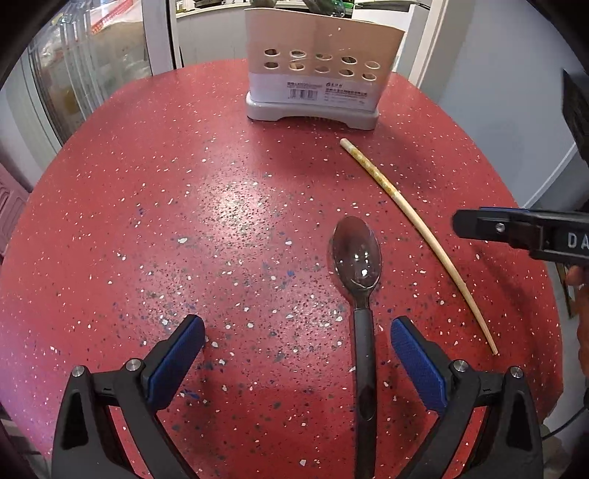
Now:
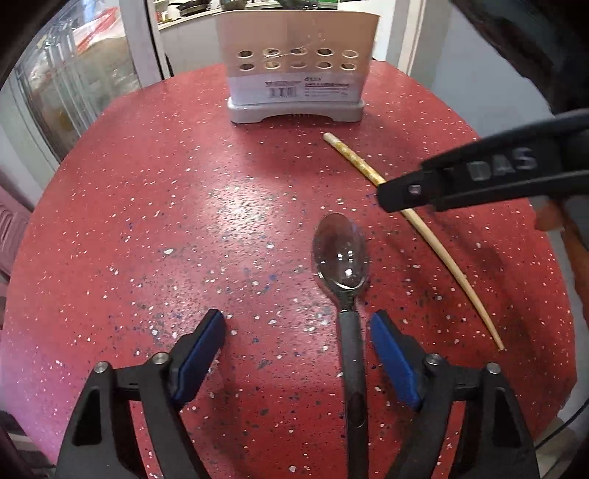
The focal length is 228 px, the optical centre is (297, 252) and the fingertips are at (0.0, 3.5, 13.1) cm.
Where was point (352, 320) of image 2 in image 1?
[366, 318]
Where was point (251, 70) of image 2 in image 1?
[275, 69]
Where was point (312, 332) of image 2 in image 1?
[327, 328]
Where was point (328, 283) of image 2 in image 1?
[344, 282]
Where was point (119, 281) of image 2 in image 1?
[126, 267]
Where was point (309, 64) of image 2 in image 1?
[332, 70]
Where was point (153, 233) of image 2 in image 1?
[166, 221]
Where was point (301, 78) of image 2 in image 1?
[323, 82]
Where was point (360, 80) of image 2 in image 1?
[378, 91]
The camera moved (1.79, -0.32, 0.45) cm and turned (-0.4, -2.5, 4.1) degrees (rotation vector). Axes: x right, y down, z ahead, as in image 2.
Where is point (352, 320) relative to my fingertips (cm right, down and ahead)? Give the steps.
In image 1: (366, 318)
Lens distortion: too large to triangulate
Depth ≈ 11.7 cm
Right of the camera ≈ 3.0 cm
Down from the camera ≈ 3.7 cm
From the fingertips = (right, down, depth) - fingertips = (3.0, 3.7, 11.7) - (0.0, 3.5, 13.1) = (3.0, 0.2, -1.4) cm
Between the fingers? maybe
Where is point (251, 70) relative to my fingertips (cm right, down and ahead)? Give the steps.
In image 1: (275, 69)
Lens distortion: too large to triangulate
Depth ≈ 16.3 cm
Right of the camera ≈ -4.3 cm
Down from the camera ≈ -17.4 cm
From the fingertips = (right, down, depth) - fingertips = (-4.3, -17.4, 16.3) - (0.0, 3.5, 13.1) = (-4.3, -20.9, 3.2) cm
Between the fingers? no
